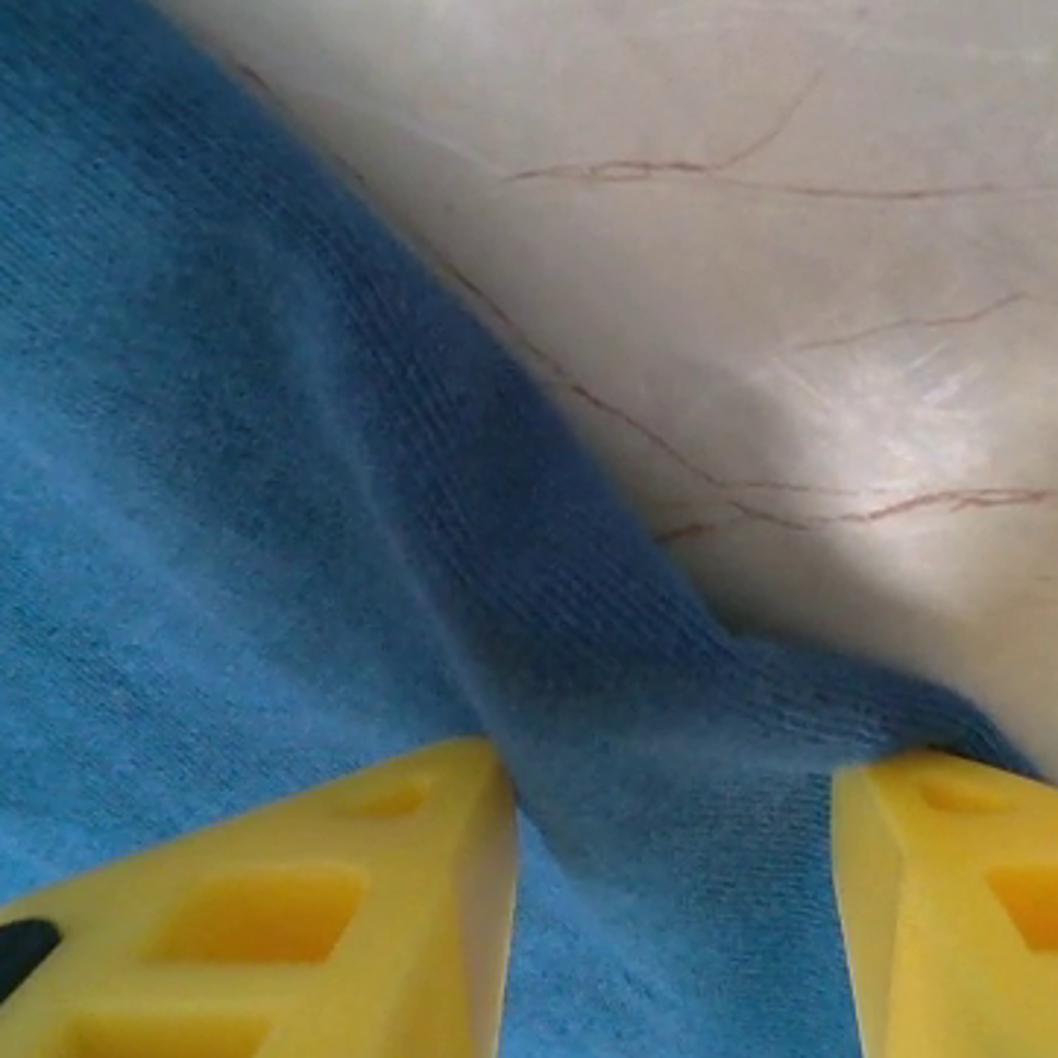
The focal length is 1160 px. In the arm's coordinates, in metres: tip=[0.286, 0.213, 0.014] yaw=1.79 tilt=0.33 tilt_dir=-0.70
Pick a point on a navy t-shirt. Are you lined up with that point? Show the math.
Navy t-shirt: pixel (112, 446)
Where the gripper would land: (673, 795)
Gap right in the picture ≈ -0.037 m
Gap up in the picture ≈ 0.034 m
Picture right, in the arm's axes = (cos(yaw), sin(yaw)) = (cos(1.79), sin(1.79)) = (-0.217, 0.976)
Picture up, in the arm's axes = (-sin(yaw), cos(yaw)) = (-0.976, -0.217)
Move = gap right * picture right + gap up * picture up = -0.037 * (-0.217, 0.976) + 0.034 * (-0.976, -0.217) = (-0.025, -0.043) m
New position = tip + move = (0.286, 0.213) + (-0.025, -0.043) = (0.261, 0.170) m
Distance to move = sqrt((-0.025)^2 + (-0.043)^2) = 0.050 m
Lined up (within 0.02 m)? 0.050 >= 0.02, so no
